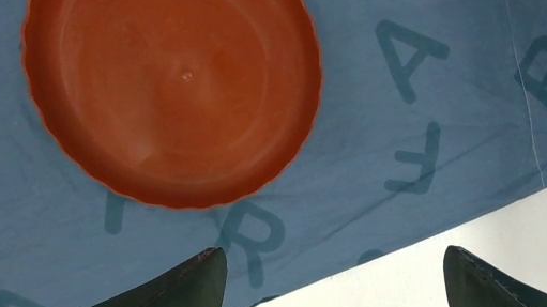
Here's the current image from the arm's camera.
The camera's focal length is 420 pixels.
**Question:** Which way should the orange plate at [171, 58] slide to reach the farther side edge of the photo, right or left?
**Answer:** right

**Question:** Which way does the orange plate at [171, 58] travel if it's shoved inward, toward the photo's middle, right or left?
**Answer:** right

